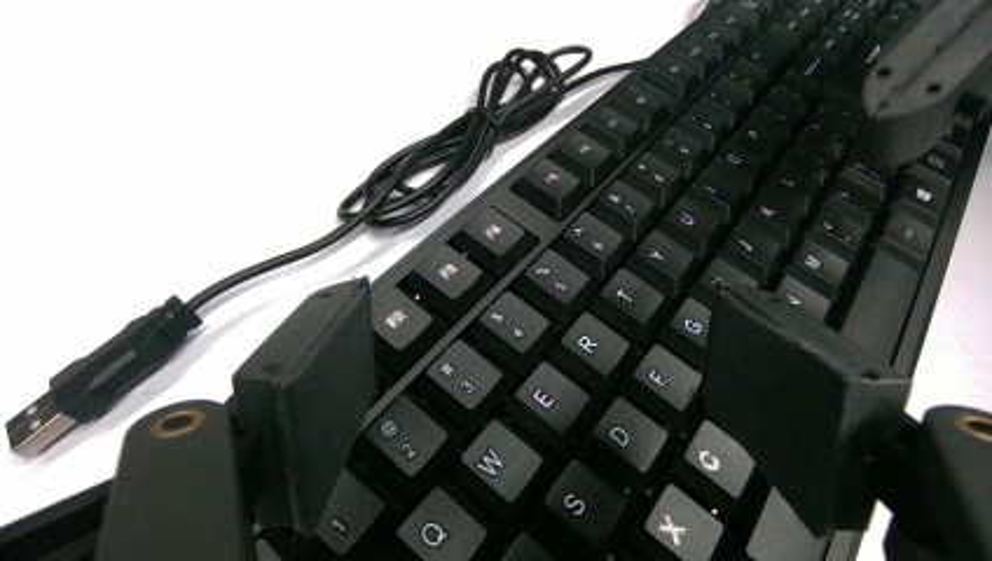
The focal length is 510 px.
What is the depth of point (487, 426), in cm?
11.3
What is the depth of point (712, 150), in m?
0.180
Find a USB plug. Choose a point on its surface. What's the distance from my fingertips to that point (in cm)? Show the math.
Where the fingertips would meet: pixel (539, 314), depth: about 11.4 cm
USB plug: pixel (97, 379), depth: about 12.2 cm
Ahead = object depth - fingertip depth = 12.2 - 11.4 = 0.8 cm
Right of the fingertips: about -10.6 cm
Down from the fingertips: about 1.7 cm
Straight-line distance = sqrt(ahead^2 + right^2 + down^2) = sqrt(0.8^2 + (-10.6)^2 + 1.7^2) = 10.8 cm
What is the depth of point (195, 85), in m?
0.200
